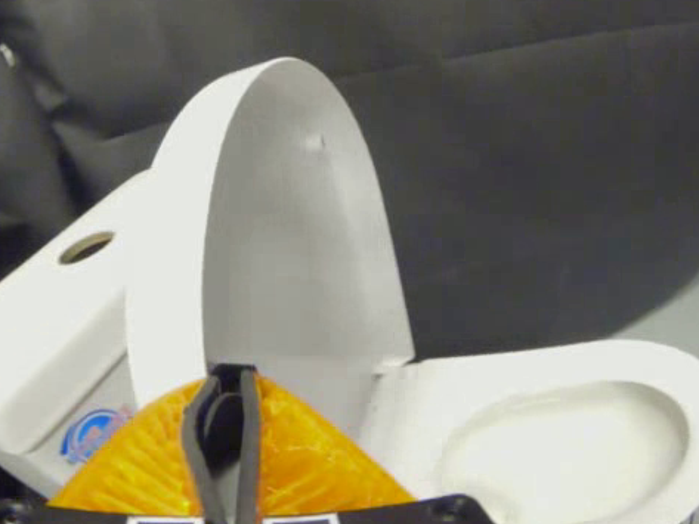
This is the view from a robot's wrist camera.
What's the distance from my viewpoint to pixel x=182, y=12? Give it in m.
0.475 metres
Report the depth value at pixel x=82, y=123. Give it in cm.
54.0 centimetres
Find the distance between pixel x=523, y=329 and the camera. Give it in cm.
81.6 centimetres
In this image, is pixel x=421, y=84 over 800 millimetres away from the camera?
no
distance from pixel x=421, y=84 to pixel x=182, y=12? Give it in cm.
30.9 centimetres
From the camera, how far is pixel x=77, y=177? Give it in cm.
56.7 centimetres
